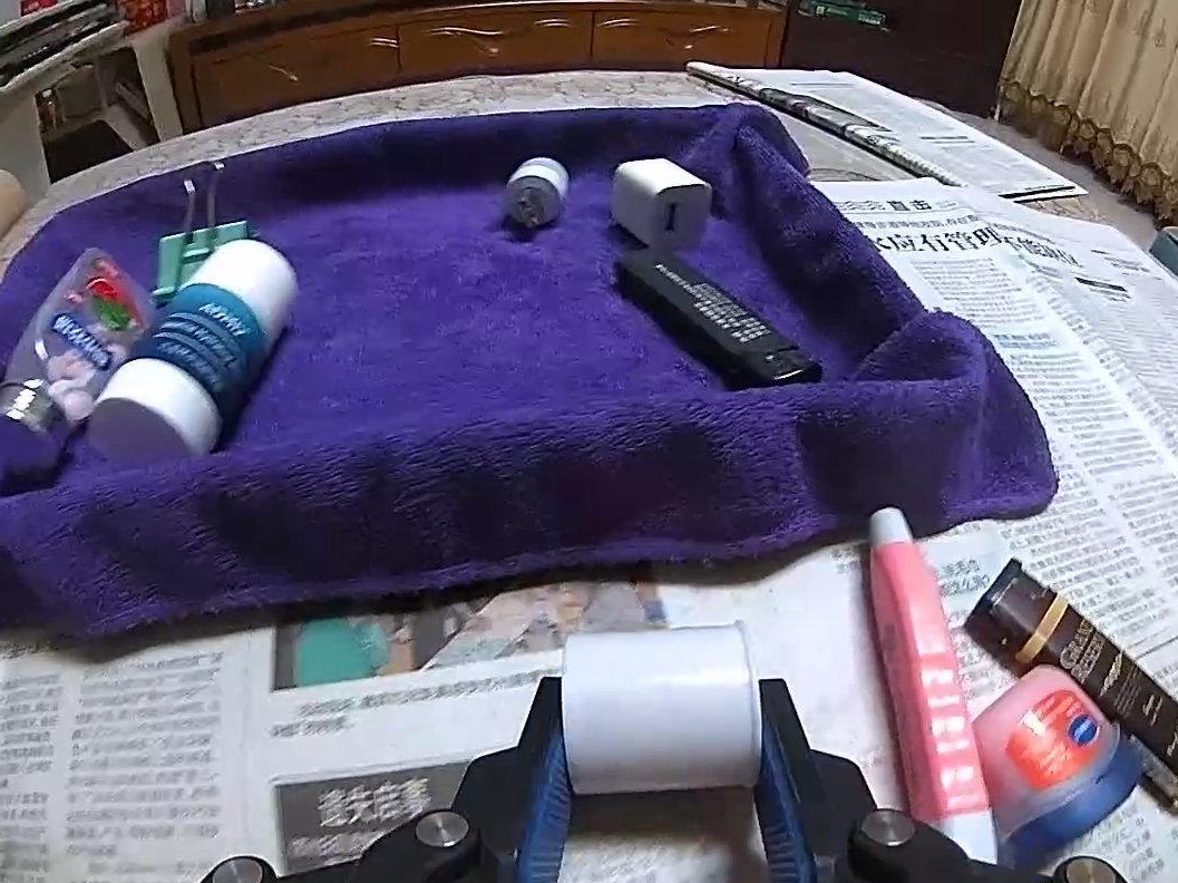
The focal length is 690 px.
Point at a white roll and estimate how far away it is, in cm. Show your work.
Pixel: (656, 708)
Edges: (562, 715), (759, 704)
Apparent size = sqrt((759 - 562)^2 + (715 - 704)^2) = 197 px
True size ≈ 3.1 cm
Distance = focal length * true size / apparent size = 690 * 3.1 / 197 = 10.9 cm
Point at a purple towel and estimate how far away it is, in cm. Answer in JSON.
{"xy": [533, 467], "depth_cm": 12.8}
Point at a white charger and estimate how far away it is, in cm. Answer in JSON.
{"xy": [656, 200], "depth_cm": 22.0}
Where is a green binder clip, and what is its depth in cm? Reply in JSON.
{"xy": [185, 251], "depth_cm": 19.8}
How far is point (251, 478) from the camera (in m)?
0.114
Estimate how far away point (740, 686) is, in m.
0.105
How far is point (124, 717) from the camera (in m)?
0.112
